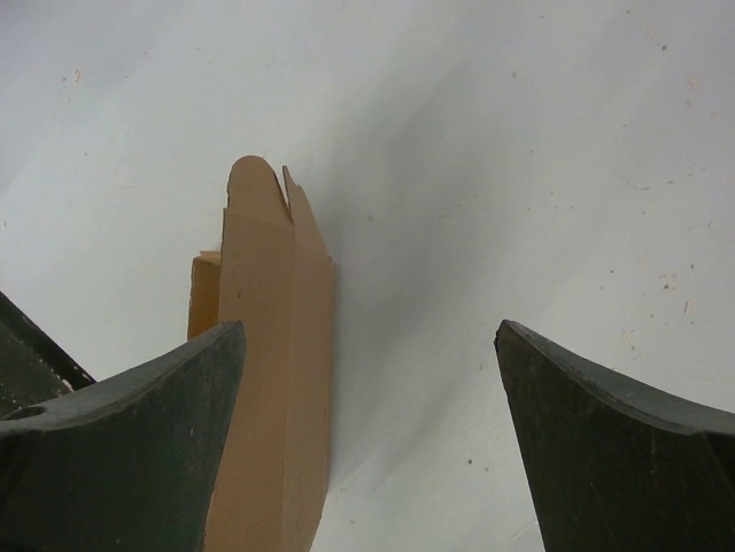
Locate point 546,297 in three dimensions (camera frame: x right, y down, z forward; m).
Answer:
(0.133, 0.014, 0.343)

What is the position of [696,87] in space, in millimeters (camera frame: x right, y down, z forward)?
(252, -149, 346)

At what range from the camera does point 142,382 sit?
9.2 centimetres

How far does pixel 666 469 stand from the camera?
0.064 meters

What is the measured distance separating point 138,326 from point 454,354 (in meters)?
0.262

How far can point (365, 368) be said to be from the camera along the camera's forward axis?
35.2cm

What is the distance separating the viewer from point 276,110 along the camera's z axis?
0.381 metres

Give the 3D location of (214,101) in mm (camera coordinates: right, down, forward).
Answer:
(-138, -154, 387)

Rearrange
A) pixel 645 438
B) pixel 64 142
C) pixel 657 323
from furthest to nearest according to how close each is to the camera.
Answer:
pixel 64 142, pixel 657 323, pixel 645 438

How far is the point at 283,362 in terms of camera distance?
21.7 cm

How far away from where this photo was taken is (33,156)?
400 millimetres

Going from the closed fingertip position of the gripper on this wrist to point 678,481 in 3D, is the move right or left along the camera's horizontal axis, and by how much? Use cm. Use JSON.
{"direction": "right", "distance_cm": 4.3}

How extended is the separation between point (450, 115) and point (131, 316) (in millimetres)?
314

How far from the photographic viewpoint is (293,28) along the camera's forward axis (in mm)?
386

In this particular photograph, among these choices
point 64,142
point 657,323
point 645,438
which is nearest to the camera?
point 645,438

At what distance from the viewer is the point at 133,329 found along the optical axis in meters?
0.376

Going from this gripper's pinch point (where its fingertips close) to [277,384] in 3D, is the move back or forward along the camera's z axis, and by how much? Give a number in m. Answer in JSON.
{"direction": "forward", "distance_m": 0.065}

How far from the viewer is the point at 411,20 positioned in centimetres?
37.5

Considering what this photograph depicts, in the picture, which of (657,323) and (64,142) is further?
(64,142)

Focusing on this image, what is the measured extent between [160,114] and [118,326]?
18.7 cm

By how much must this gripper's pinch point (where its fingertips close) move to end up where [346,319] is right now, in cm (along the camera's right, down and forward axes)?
(-2.0, 1.5, 20.8)

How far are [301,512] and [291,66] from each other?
0.342 m

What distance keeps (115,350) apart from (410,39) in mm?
360

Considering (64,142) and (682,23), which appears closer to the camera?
(682,23)

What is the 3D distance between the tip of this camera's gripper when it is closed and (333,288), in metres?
0.204

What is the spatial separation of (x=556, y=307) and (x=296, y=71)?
28.8cm

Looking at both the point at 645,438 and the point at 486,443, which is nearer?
the point at 645,438
